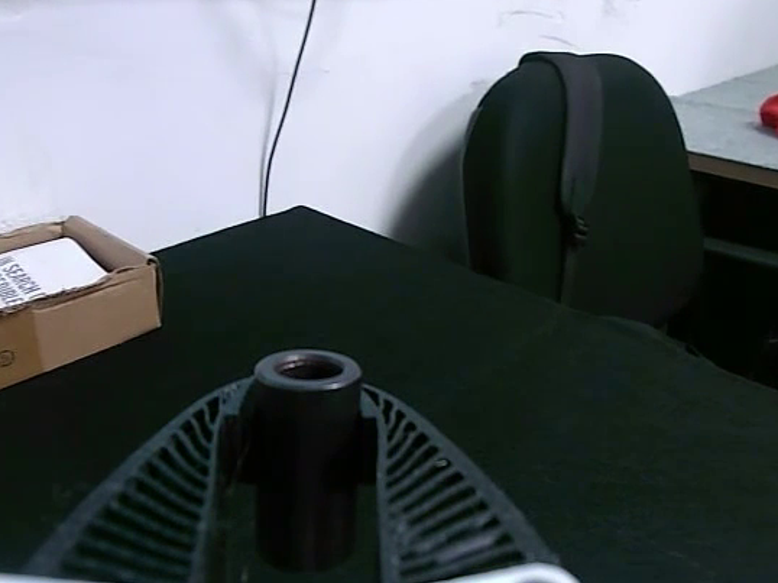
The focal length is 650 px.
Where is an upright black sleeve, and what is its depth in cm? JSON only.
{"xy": [304, 456], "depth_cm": 12.0}
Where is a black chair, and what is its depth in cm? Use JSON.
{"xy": [583, 180], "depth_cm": 70.8}
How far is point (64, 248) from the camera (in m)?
0.465
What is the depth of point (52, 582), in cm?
7.8
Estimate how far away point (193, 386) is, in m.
0.394
